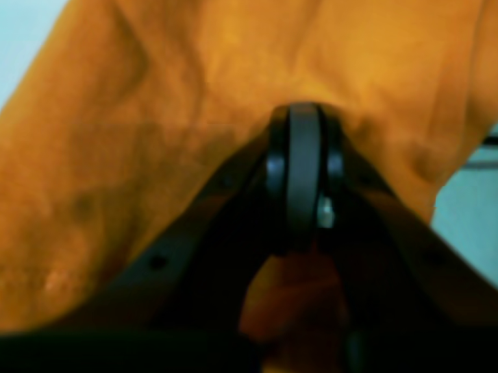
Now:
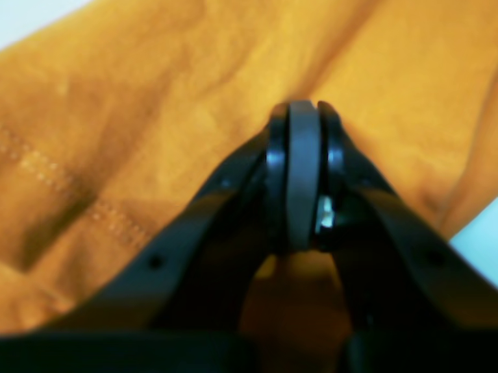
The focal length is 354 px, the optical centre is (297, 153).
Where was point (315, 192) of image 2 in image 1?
moved
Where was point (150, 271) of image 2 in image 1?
on the gripper
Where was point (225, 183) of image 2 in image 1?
on the gripper
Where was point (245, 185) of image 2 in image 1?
on the gripper
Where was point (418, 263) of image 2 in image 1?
on the gripper
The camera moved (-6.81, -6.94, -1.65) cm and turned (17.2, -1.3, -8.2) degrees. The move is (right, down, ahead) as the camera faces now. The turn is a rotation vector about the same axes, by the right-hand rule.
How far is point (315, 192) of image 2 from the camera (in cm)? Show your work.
Match in image 1: it moved, so can't triangulate
Estimated depth ~ 9.7 cm
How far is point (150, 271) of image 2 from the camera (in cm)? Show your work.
Match in image 1: it moves with the camera, so can't triangulate
Estimated depth ~ 6.1 cm
